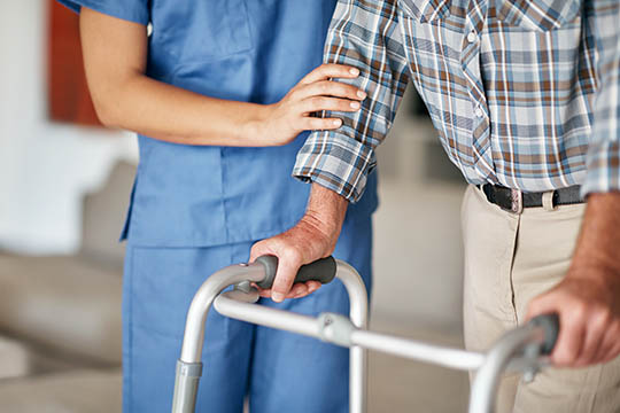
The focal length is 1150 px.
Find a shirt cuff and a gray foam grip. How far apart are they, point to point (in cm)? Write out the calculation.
Shirt cuff: pixel (335, 163), depth ~ 166.9 cm
Gray foam grip: pixel (304, 272), depth ~ 154.4 cm
Offset across the image ~ 15.8 cm
Depth offset = 166.9 - 154.4 = 12.5 cm
Distance = sqrt(offset across the image**2 + depth offset**2) = sqrt(15.8**2 + 12.5**2) = 20.1 cm
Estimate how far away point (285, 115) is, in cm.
170.9
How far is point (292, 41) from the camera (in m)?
1.82
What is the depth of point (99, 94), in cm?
183.3
